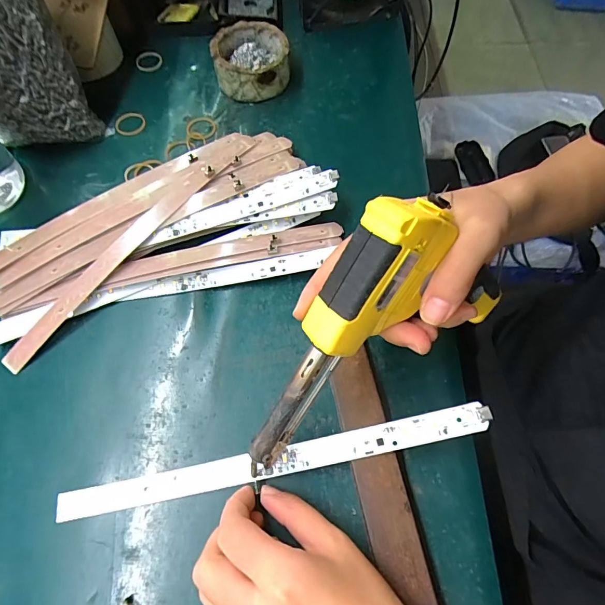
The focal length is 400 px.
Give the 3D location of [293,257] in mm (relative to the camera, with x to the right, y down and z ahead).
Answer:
(-8, -38, 332)

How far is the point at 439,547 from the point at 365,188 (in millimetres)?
288

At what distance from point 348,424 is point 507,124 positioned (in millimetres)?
932

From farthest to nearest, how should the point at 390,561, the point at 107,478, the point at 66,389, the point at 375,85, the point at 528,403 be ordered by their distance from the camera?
the point at 375,85
the point at 528,403
the point at 66,389
the point at 107,478
the point at 390,561

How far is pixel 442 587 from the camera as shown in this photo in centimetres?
23.8

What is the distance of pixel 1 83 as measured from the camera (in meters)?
0.360

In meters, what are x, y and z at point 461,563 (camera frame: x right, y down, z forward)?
(0.097, 0.160, 0.242)

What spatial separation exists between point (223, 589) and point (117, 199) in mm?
311

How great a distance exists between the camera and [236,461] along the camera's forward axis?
0.268 meters

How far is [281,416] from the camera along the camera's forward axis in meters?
0.226

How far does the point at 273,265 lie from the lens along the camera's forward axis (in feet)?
1.087

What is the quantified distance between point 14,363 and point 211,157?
0.800 ft

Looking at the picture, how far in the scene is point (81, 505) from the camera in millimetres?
263

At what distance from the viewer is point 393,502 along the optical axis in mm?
243

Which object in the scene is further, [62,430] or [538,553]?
[538,553]

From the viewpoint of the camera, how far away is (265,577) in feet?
0.627

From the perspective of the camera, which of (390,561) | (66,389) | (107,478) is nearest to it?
(390,561)

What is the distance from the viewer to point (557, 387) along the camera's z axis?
303mm

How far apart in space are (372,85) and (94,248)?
1.125 ft

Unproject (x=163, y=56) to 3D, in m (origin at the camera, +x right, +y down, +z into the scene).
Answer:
(-0.173, -0.306, 0.492)

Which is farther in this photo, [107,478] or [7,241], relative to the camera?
[7,241]

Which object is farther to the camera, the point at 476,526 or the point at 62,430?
the point at 62,430

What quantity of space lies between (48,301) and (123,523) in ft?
0.602
